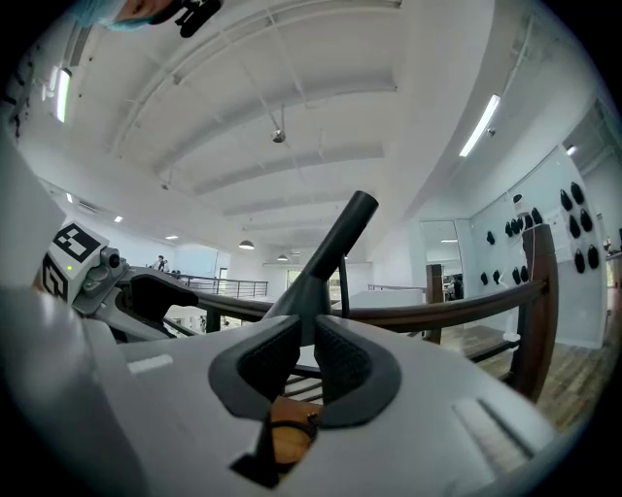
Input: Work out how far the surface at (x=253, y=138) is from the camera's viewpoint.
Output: 2.65 m
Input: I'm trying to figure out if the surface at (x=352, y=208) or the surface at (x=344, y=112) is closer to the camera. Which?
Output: the surface at (x=352, y=208)
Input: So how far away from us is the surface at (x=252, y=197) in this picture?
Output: 4.82 m
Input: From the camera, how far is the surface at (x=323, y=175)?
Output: 3.73 m
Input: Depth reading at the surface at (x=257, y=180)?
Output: 3.96 m
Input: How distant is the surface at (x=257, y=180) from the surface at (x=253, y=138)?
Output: 1.40 m
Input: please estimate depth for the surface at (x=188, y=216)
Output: 5.01 m
